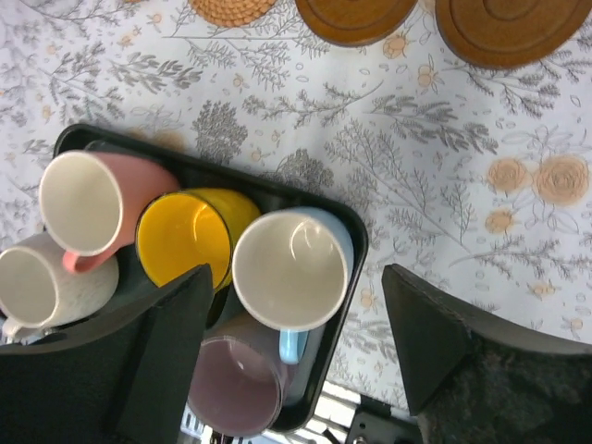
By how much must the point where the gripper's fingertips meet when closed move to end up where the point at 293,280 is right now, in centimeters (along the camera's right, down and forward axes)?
(-0.4, 2.7, 15.2)

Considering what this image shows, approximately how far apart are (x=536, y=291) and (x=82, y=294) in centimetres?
41.0

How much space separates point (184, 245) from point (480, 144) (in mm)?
278

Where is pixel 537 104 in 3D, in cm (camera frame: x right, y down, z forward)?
(18.9, -9.6, 28.3)

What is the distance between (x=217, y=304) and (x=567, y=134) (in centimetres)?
33.0

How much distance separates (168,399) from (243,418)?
23.5cm

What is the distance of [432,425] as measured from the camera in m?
0.097

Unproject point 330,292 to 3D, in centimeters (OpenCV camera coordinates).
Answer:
(2.3, 5.0, 27.0)

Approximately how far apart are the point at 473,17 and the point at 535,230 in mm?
178

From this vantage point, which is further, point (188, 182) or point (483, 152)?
point (188, 182)

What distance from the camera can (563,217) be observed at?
0.290m

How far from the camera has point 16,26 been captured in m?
0.397

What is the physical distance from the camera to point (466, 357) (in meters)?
0.076

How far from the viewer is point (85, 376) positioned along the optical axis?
63 millimetres

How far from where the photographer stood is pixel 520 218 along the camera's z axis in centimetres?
29.8

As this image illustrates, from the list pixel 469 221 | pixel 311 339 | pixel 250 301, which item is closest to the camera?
pixel 250 301

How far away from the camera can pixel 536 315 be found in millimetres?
306

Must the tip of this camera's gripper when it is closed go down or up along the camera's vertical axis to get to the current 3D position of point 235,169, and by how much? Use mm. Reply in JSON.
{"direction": "up", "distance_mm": 71}

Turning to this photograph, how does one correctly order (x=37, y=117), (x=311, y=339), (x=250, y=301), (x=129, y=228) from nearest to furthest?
(x=250, y=301) → (x=129, y=228) → (x=311, y=339) → (x=37, y=117)

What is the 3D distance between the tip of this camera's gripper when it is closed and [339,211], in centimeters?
17.4

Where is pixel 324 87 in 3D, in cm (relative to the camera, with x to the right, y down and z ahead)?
(2.2, -12.4, 32.3)

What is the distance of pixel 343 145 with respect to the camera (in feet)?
1.072

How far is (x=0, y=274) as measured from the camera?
341mm

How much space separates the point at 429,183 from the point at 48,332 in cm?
39.8

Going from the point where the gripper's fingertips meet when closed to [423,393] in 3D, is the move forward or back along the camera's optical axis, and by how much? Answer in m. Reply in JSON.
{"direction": "back", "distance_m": 0.046}

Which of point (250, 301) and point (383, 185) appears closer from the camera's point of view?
point (250, 301)

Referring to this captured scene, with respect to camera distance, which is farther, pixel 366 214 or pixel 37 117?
pixel 37 117
